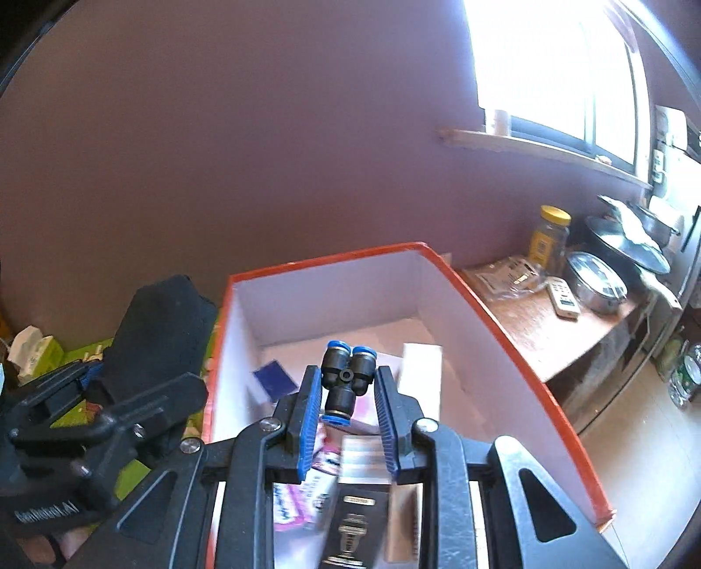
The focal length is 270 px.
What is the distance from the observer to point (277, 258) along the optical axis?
0.416 meters

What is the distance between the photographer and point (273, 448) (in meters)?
0.068

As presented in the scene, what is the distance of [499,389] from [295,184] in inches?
14.19

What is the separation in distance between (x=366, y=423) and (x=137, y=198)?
42.3cm

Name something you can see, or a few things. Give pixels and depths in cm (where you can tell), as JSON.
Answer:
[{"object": "wooden side table", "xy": [548, 324], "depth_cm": 39.3}, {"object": "box", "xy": [517, 346]}, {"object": "blue card", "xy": [276, 379], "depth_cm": 24.1}, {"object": "black carton", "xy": [355, 525], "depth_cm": 13.6}, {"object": "black Y-shaped tube fitting", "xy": [344, 377], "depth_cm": 11.1}, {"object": "pink packet", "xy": [307, 495], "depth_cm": 16.4}]

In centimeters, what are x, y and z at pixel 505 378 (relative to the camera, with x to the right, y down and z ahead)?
(13.1, 6.5, 18.5)

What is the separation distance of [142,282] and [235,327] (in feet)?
0.871

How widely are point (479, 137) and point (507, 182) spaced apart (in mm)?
140

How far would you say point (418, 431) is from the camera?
7.0 centimetres

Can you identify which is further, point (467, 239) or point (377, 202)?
point (467, 239)

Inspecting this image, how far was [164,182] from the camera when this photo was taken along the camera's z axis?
0.982ft

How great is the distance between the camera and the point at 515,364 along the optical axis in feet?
0.562

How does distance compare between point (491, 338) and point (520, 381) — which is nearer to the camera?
point (520, 381)

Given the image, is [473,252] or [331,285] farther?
[473,252]

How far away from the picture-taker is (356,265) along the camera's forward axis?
0.984 feet

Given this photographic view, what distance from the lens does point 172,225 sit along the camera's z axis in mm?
337

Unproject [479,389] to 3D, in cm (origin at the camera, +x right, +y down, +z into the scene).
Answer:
(13.1, 8.8, 22.9)

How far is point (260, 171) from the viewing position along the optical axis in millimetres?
340
